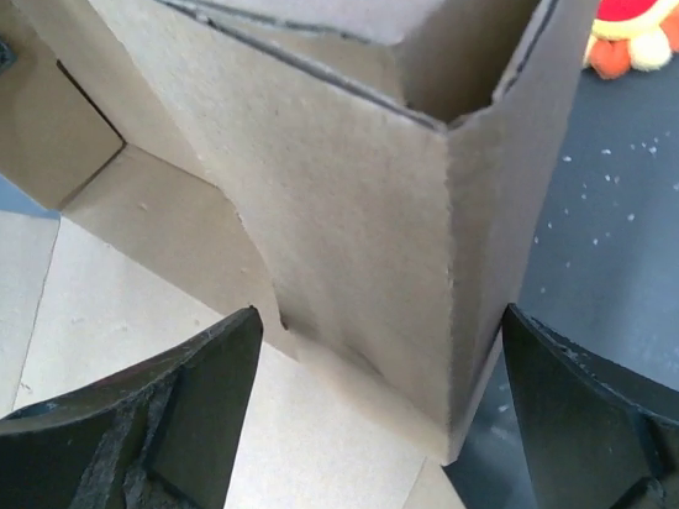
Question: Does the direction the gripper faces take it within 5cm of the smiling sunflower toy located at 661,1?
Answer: no

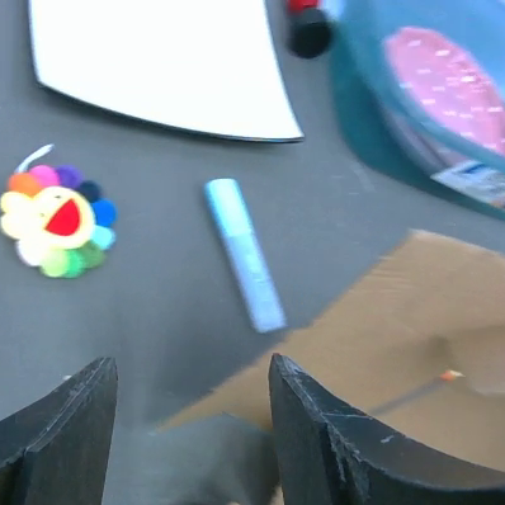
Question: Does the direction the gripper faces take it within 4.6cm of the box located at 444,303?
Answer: no

